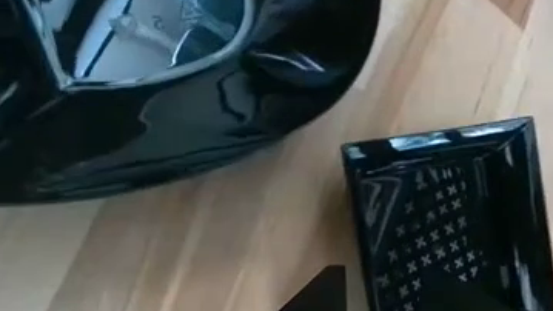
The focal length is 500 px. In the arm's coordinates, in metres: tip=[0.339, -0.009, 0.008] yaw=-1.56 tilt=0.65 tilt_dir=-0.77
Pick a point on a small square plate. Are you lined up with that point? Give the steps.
Small square plate: at (458, 254)
Spot straight below the gripper: (362, 279)
Offset right in the picture ~ 0.030 m
Offset up in the picture ~ 0.005 m
Picture right, in the arm's axes = (cos(yaw), sin(yaw)) = (cos(-1.56), sin(-1.56)) = (0.011, -1.000)
Picture up, in the arm's axes = (-sin(yaw), cos(yaw)) = (1.000, 0.011)
Move = offset right * picture right + offset up * picture up = 0.030 * (0.011, -1.000) + 0.005 * (1.000, 0.011) = (0.005, -0.030) m
Goal = tip + move = (0.339, -0.009) + (0.005, -0.030) = (0.344, -0.039) m
Distance to move = sqrt(0.005**2 + (-0.030)**2) = 0.030 m
Lined up (within 0.02 m)? 0.030 >= 0.02, so no
